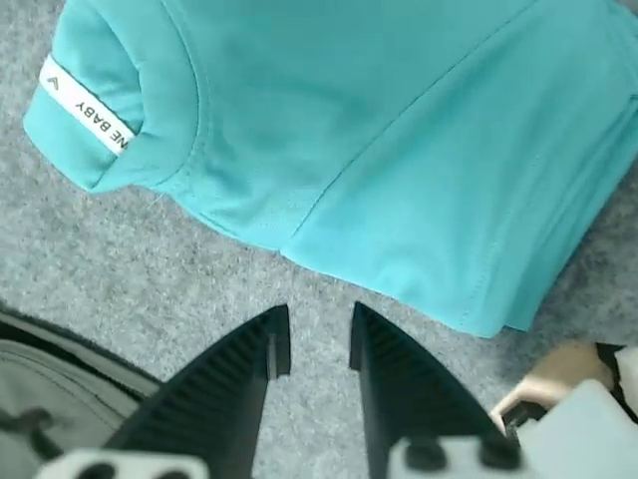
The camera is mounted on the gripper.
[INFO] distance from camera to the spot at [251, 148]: 17 centimetres
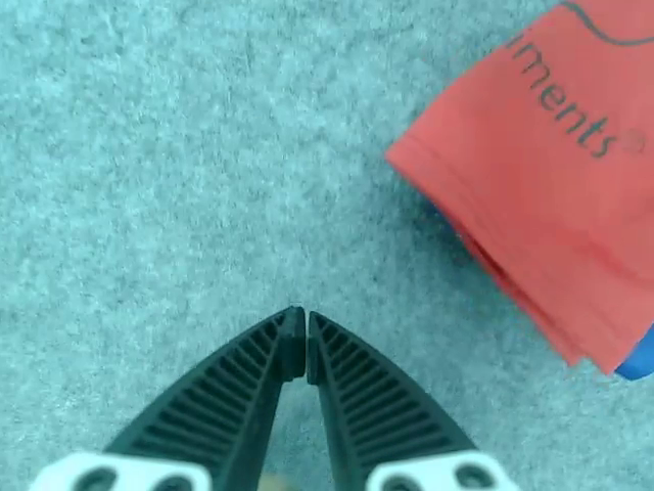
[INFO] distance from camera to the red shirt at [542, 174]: 22 centimetres
